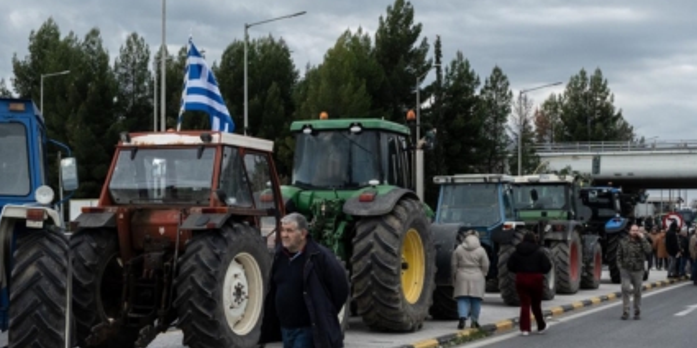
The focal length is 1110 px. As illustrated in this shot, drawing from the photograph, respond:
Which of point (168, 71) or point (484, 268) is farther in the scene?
point (168, 71)

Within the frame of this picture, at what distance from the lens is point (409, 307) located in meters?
16.2

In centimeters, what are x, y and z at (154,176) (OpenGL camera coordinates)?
(-230, -3, -1309)

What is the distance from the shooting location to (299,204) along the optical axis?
638 inches

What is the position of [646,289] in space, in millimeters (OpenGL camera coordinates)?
(8596, -3336, -32241)

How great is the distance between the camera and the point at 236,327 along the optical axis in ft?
41.2

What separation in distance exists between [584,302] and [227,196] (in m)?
13.5

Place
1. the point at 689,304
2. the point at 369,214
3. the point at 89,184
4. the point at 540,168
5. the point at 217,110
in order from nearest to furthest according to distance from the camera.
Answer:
the point at 369,214, the point at 217,110, the point at 689,304, the point at 89,184, the point at 540,168

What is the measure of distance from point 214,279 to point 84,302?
1.64 meters

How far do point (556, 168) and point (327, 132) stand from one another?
6112 cm

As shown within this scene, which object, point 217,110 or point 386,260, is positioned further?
point 217,110

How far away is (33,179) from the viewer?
987 centimetres

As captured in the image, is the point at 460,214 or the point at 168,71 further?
the point at 168,71

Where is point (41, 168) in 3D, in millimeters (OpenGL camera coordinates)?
(-2788, 53, -9979)

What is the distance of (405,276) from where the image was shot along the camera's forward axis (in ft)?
55.1

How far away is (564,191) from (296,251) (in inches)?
812

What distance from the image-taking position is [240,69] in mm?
62901

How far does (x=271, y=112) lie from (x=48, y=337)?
167 feet

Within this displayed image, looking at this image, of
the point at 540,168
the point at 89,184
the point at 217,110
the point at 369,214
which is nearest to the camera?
the point at 369,214

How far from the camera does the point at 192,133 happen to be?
1308 cm

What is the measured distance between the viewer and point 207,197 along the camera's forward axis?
1274 cm

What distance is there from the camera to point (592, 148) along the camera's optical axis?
78.8 m

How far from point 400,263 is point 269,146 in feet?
9.22
